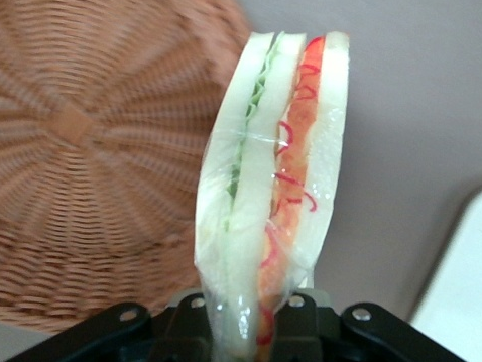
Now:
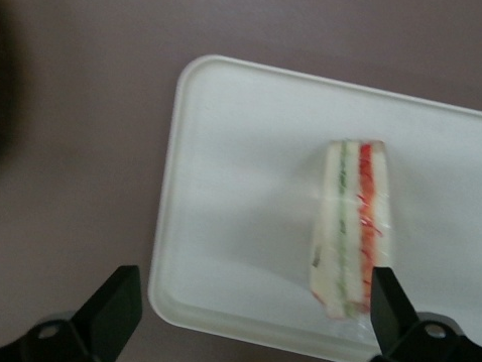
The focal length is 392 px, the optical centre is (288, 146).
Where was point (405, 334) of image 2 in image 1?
on the gripper
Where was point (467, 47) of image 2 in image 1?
out of view
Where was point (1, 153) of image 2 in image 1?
hidden
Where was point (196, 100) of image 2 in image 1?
[475, 221]
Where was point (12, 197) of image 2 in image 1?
hidden
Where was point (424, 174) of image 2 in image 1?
out of view
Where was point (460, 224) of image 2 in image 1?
out of view
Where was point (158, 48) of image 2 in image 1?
[445, 160]
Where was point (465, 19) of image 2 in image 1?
out of view
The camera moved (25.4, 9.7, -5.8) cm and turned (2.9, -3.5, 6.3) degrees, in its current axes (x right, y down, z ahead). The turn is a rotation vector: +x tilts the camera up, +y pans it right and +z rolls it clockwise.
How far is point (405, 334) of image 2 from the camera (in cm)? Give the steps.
Same point in image 1: it moves with the camera, so can't triangulate
Estimated depth ~ 10.7 cm
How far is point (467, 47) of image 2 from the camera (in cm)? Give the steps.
Same point in image 1: out of view, so can't triangulate
Estimated depth ~ 32.8 cm
